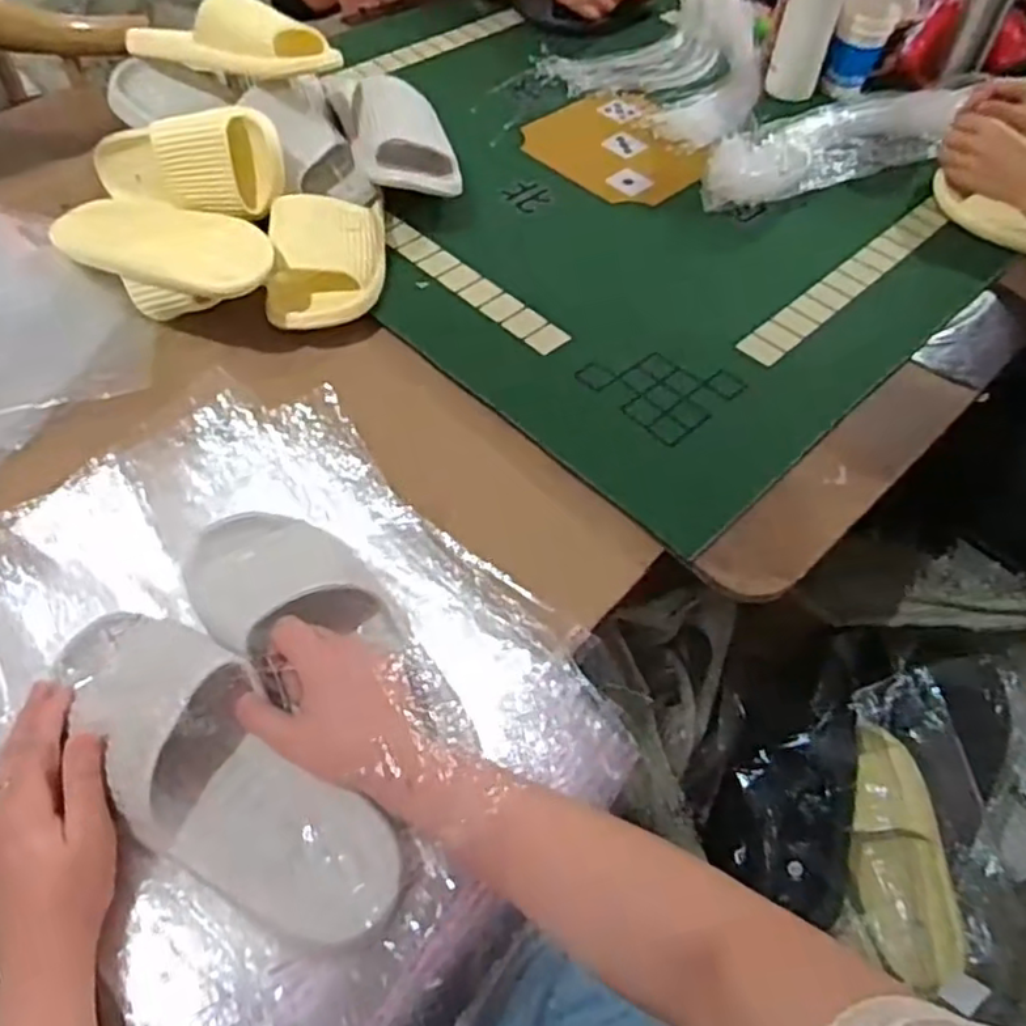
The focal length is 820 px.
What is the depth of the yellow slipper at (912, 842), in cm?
76.1
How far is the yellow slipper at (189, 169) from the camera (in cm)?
81.4
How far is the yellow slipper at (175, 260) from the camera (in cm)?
76.5
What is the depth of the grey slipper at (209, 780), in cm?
49.7
